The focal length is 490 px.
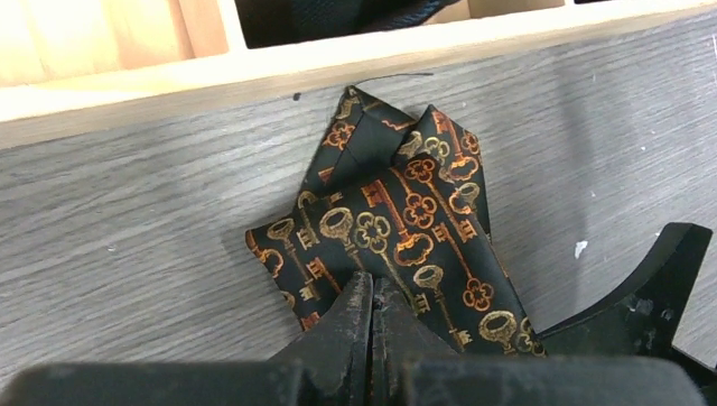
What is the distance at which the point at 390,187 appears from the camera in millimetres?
163

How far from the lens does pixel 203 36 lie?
13.0cm

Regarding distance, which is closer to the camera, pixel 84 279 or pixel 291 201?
pixel 84 279

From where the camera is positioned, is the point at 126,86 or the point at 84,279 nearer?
the point at 126,86

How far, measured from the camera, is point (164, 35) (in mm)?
145

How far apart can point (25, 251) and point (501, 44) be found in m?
0.16

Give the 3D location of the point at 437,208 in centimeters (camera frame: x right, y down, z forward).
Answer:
(2.7, 0.2, 16.5)

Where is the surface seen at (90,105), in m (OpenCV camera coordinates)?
(-0.053, -0.019, 0.099)

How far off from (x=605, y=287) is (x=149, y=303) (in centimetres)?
21.0

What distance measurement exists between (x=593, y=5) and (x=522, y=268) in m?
0.11

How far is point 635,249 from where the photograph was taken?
24.8 cm

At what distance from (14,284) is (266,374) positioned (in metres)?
0.13

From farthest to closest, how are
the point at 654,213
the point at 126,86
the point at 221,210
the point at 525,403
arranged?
the point at 654,213, the point at 221,210, the point at 126,86, the point at 525,403

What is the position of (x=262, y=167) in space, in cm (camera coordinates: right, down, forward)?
(-3.1, -1.1, 16.2)

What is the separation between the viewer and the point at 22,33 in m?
0.13

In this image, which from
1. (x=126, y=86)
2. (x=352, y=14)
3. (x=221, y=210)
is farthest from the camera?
(x=221, y=210)

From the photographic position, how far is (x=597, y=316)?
18.5 centimetres

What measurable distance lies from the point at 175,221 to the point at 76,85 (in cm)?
6.1

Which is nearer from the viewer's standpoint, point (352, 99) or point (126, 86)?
point (126, 86)

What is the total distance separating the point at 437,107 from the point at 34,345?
15.4cm

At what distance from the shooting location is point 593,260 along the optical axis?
0.23 metres

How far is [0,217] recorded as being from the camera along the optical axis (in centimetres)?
13.2

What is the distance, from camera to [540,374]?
0.107ft
